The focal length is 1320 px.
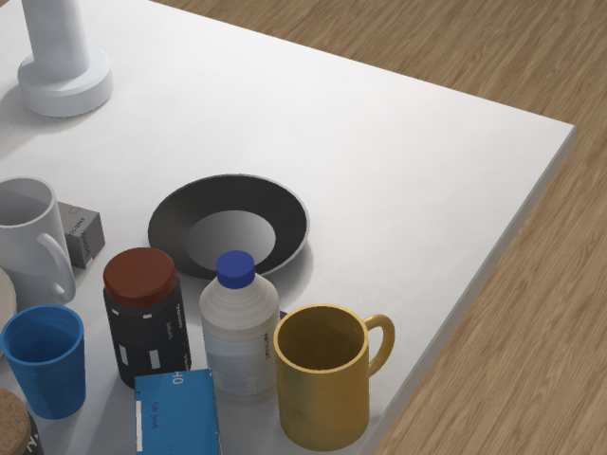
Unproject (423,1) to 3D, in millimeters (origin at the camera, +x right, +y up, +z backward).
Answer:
(243, 459, -2677)

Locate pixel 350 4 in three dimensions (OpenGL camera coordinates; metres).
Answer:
(0.095, 0.454, -2.680)

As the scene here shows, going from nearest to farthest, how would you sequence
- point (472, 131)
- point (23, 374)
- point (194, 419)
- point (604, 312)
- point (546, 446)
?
point (194, 419), point (23, 374), point (472, 131), point (546, 446), point (604, 312)

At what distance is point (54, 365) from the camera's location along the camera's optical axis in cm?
103.3

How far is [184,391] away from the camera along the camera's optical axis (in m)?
1.00

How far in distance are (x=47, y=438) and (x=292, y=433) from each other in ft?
0.66

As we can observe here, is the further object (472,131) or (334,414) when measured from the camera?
(472,131)

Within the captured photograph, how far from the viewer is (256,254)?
1.22 meters

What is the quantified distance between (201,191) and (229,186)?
0.089ft

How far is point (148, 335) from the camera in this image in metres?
1.05

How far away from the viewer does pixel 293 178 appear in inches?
51.28

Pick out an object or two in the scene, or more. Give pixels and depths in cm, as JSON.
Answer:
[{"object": "mug", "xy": [327, 394], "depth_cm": 100.5}]

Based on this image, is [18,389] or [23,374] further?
[18,389]

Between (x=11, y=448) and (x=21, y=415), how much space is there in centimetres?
3.0

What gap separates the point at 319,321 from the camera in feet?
3.45

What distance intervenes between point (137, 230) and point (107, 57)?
25.0 centimetres

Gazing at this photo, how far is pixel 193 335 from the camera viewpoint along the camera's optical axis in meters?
1.15

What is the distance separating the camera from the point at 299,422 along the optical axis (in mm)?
1036
